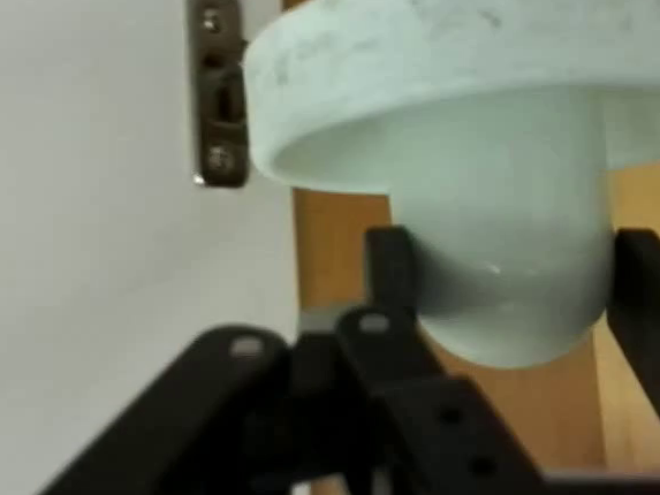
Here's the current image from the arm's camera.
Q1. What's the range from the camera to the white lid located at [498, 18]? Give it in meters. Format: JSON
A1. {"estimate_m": 0.128}

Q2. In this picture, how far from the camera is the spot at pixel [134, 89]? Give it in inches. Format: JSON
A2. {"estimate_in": 9.8}

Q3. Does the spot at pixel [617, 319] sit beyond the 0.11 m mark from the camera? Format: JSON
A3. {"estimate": true}

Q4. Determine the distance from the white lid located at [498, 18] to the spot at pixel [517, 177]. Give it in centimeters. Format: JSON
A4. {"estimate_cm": 3.2}

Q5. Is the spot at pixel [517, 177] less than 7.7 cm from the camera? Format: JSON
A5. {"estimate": false}

